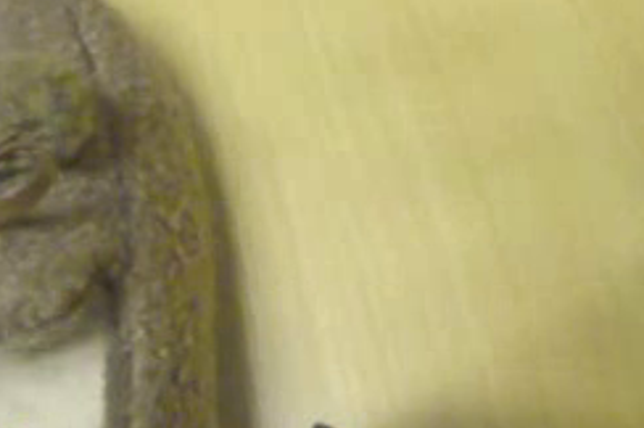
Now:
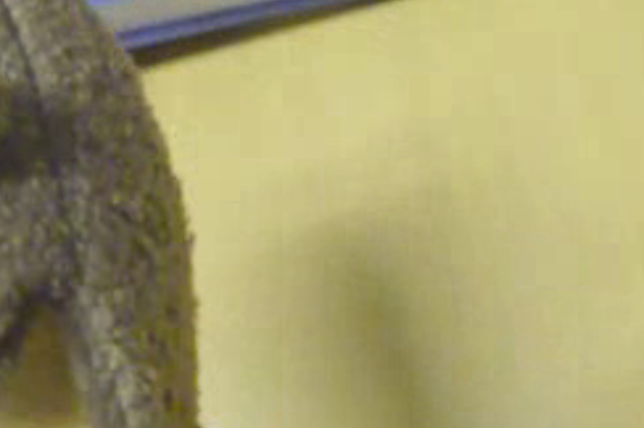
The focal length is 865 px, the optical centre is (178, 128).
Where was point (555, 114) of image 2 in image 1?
out of view
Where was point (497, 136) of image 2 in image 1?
out of view
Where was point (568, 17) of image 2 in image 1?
out of view
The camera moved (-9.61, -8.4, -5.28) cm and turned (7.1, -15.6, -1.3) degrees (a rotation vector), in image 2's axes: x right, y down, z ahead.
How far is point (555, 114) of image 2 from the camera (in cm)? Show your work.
Match in image 1: out of view, so can't triangulate
Depth ≈ 37.3 cm
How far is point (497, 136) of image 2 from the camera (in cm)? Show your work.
Match in image 1: out of view, so can't triangulate
Depth ≈ 38.1 cm
